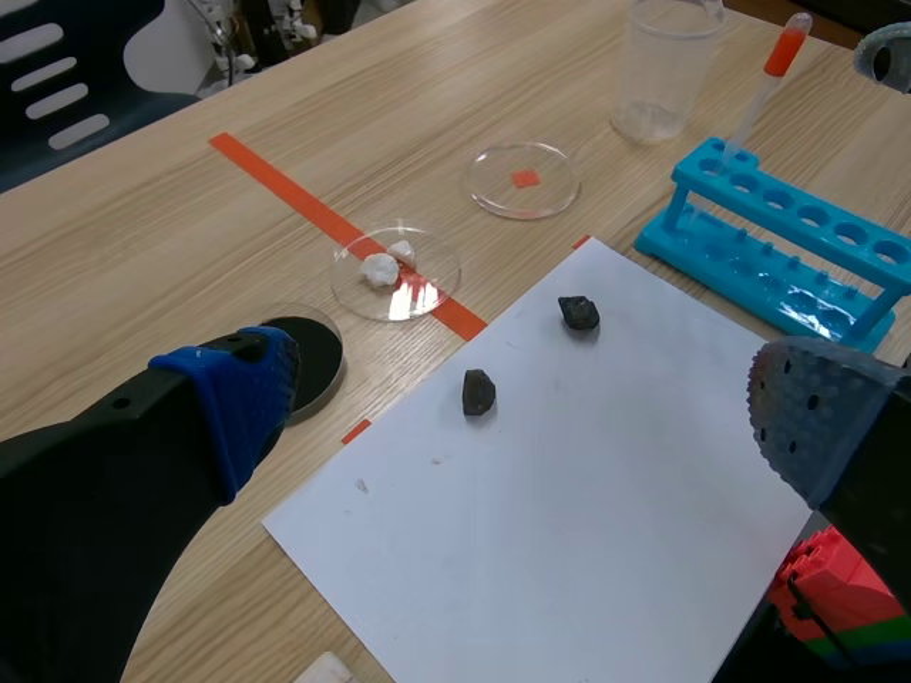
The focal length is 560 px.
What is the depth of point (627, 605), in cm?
27.4
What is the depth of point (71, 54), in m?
0.89
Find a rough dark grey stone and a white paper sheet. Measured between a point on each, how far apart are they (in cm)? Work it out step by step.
Rough dark grey stone: pixel (478, 392), depth ≈ 32.8 cm
White paper sheet: pixel (599, 530), depth ≈ 29.6 cm
Offset across the image ≈ 9.5 cm
Depth offset = 32.8 - 29.6 = 3.2 cm
Straight-line distance = √(offset across the image² + depth offset²) = √(9.5² + 3.2²) = 10.0 cm
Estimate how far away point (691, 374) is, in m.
0.35
